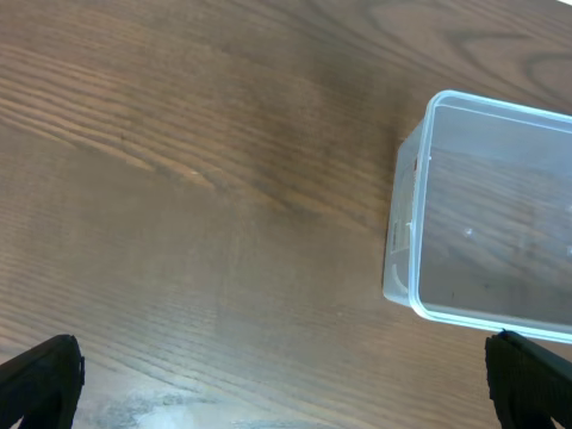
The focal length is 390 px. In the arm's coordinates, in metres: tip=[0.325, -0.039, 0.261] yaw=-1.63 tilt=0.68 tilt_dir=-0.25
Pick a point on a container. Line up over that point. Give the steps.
Container: pixel (532, 248)
Spot straight below the gripper: (253, 310)
Offset right in the image: about 0.290 m
Offset up in the image: about 0.064 m
Image right, in the arm's axes = (cos(yaw), sin(yaw)) = (cos(-1.63), sin(-1.63)) = (-0.059, -0.998)
Image up, in the arm's axes = (-sin(yaw), cos(yaw)) = (0.998, -0.059)
Move = offset right * image right + offset up * image up = 0.290 * (-0.059, -0.998) + 0.064 * (0.998, -0.059) = (0.047, -0.293) m
New position = tip + move = (0.325, -0.039) + (0.047, -0.293) = (0.372, -0.332) m
Length of the move = sqrt(0.047^2 + (-0.293)^2) = 0.297 m
Lined up before the move (within 0.02 m)? 0.297 >= 0.02, so no
